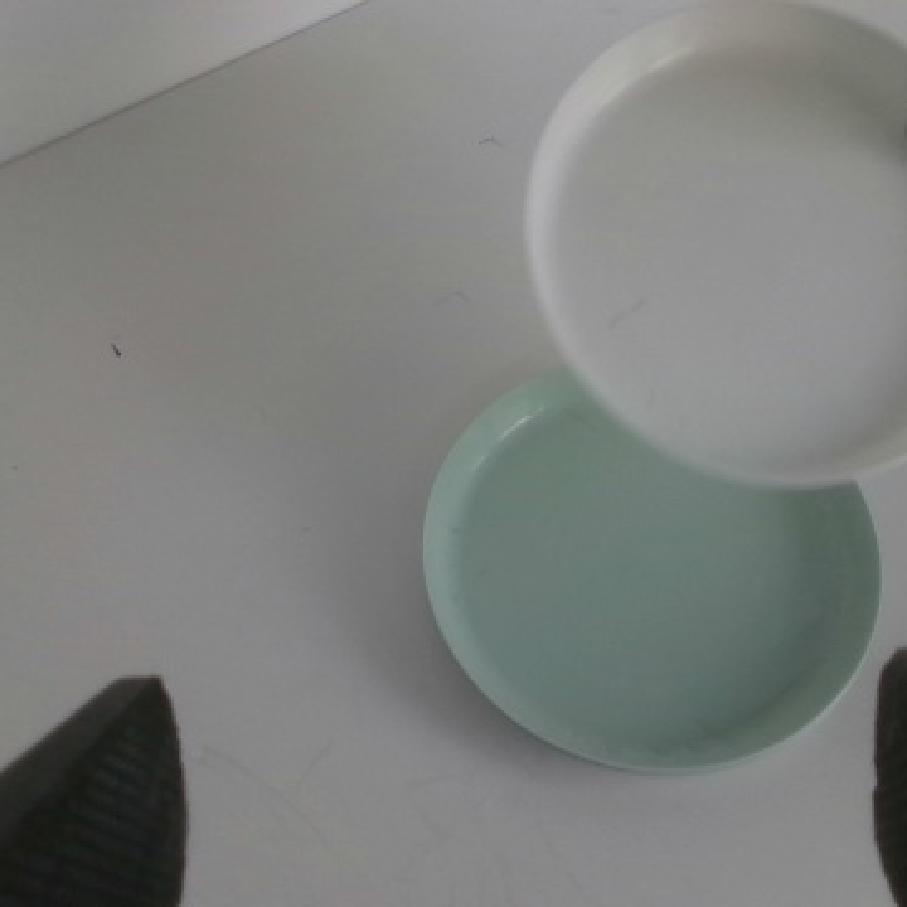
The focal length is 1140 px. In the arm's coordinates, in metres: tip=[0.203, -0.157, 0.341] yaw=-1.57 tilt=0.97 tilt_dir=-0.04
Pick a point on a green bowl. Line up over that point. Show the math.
Green bowl: pixel (641, 605)
Going straight down, the gripper lands: below the image
Gap right in the image: about 0.072 m
Gap up in the image: about 0.180 m
Image right, in the arm's axes = (cos(yaw), sin(yaw)) = (cos(-1.57), sin(-1.57)) = (0.001, -1.000)
Image up, in the arm's axes = (-sin(yaw), cos(yaw)) = (1.000, 0.001)
Move = gap right * image right + gap up * image up = 0.072 * (0.001, -1.000) + 0.180 * (1.000, 0.001) = (0.180, -0.072) m
Target = tip + move = (0.203, -0.157) + (0.180, -0.072) = (0.383, -0.229) m
Length of the move = sqrt(0.180^2 + (-0.072)^2) = 0.194 m
Lined up before moving (within 0.02 m)? 0.194 >= 0.02, so no
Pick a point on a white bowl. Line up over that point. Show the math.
White bowl: pixel (767, 240)
Going straight down, the gripper lands: below the image
Gap right in the image: about 0.104 m
Gap up in the image: about 0.254 m
Image right, in the arm's axes = (cos(yaw), sin(yaw)) = (cos(-1.57), sin(-1.57)) = (0.001, -1.000)
Image up, in the arm's axes = (-sin(yaw), cos(yaw)) = (1.000, 0.001)
Move = gap right * image right + gap up * image up = 0.104 * (0.001, -1.000) + 0.254 * (1.000, 0.001) = (0.254, -0.104) m
Target = tip + move = (0.203, -0.157) + (0.254, -0.104) = (0.457, -0.261) m
Length of the move = sqrt(0.254^2 + (-0.104)^2) = 0.274 m
Lined up before moving (within 0.02 m)? 0.274 >= 0.02, so no
